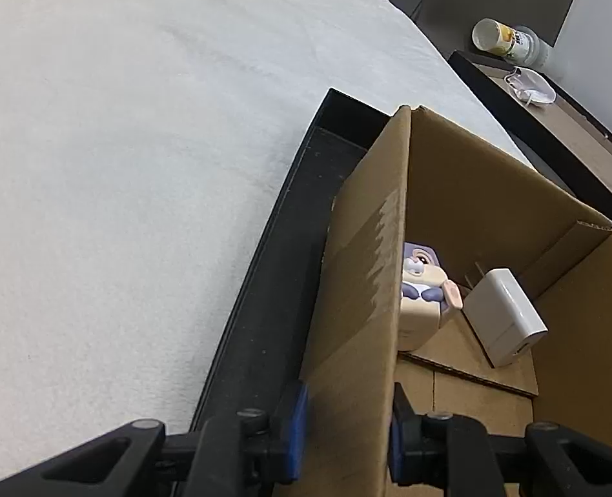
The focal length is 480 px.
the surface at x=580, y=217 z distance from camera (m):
0.252
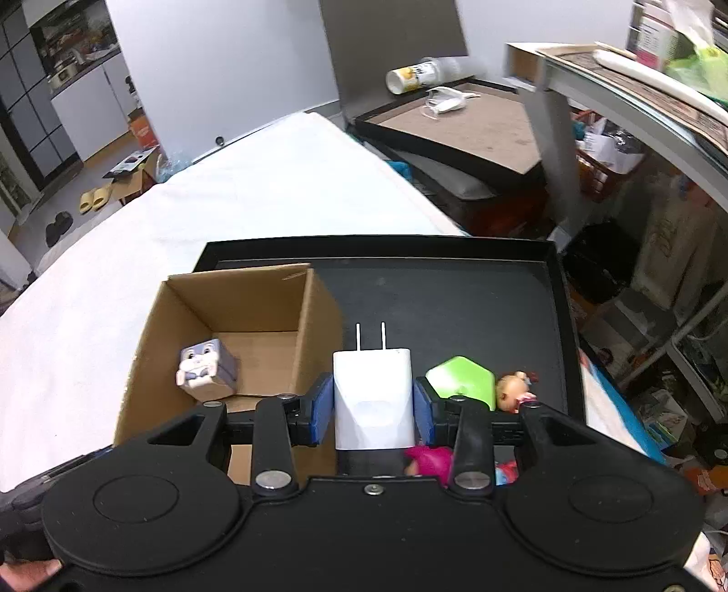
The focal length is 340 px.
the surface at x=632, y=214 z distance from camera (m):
0.600
